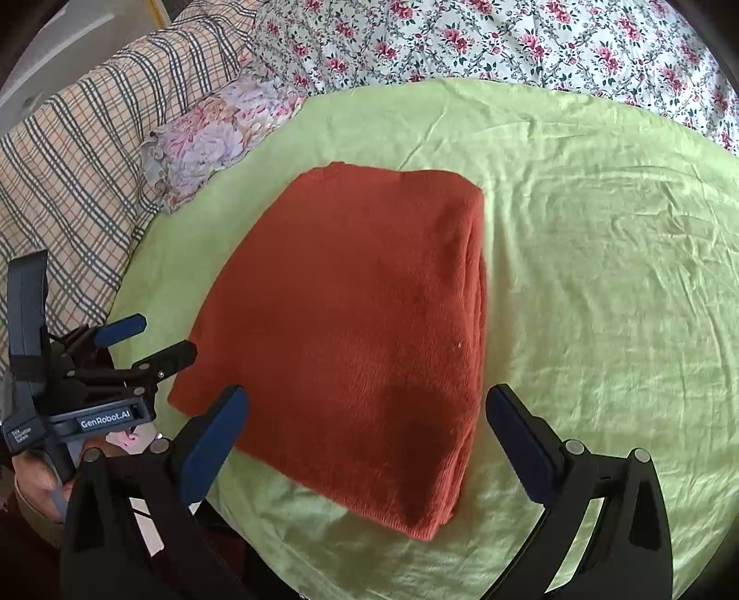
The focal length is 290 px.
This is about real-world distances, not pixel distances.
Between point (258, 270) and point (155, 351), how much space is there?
0.189 meters

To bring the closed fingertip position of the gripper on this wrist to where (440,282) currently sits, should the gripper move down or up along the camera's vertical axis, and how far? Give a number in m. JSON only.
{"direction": "up", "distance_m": 0.055}

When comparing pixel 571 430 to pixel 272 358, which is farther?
pixel 272 358

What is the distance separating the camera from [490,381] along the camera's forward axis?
159 mm

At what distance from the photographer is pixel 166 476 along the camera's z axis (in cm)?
5.0

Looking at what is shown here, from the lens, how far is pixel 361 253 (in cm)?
20.9

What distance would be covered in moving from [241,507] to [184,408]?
9.2cm

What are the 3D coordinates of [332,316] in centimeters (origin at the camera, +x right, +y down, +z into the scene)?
(-2.2, 0.3, 18.1)

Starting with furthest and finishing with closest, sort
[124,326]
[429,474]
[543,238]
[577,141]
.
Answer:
[577,141] → [543,238] → [124,326] → [429,474]

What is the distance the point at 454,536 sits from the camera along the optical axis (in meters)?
0.107

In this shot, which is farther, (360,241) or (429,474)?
(360,241)

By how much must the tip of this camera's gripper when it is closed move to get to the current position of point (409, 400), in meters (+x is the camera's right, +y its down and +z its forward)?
(0.020, 0.008, 0.007)

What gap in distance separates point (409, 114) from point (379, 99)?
106 mm

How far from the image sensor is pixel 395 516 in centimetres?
10.7

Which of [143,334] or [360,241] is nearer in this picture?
[360,241]

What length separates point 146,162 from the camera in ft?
1.459

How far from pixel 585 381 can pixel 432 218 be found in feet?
0.526

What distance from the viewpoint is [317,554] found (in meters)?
0.128

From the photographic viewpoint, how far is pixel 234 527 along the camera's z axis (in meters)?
0.156

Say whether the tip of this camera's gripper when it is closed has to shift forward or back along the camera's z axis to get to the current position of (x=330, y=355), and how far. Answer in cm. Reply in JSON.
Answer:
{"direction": "forward", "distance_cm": 3.4}

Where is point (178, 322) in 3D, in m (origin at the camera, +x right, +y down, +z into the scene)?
(-0.221, 0.012, 0.284)

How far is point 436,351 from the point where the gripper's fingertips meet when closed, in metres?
0.044

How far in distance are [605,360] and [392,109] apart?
47.9 centimetres

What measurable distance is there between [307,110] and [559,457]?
70.1 cm

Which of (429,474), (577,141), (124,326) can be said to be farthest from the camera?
(577,141)

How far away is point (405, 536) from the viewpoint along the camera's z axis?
0.118m

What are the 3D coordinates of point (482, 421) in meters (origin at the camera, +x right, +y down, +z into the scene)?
(0.065, 0.062, 0.143)
